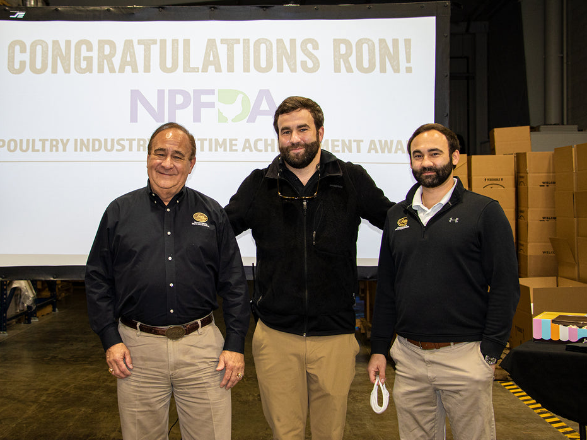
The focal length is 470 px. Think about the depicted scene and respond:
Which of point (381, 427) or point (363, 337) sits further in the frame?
point (363, 337)

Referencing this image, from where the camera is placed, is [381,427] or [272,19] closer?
[272,19]

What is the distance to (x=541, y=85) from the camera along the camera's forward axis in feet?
27.2

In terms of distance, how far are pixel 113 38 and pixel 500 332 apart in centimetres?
237

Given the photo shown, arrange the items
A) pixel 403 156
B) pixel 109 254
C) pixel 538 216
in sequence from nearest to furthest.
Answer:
pixel 109 254 < pixel 403 156 < pixel 538 216

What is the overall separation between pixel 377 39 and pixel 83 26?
5.24 feet

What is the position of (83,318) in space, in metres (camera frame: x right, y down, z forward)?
(-2.86, 1.35, 6.35)

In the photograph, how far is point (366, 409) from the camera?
344cm

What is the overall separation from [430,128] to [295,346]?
102 cm

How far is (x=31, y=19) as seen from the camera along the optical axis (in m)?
2.53

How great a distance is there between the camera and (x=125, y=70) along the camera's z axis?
2.53 meters

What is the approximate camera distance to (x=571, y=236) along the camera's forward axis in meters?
4.29

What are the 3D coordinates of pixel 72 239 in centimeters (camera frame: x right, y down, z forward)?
(-120, 10, 254)

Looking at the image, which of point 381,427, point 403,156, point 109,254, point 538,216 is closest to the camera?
point 109,254

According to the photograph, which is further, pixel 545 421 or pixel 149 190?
pixel 545 421

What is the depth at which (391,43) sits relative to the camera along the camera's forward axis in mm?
2517

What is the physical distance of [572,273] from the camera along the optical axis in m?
4.31

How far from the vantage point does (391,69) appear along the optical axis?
2517mm

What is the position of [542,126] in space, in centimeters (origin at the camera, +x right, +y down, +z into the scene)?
(374, -141, 704)

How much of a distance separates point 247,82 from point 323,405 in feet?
5.47

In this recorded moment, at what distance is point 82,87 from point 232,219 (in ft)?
4.13

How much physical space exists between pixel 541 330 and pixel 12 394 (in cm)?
383

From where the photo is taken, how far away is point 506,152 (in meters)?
5.28
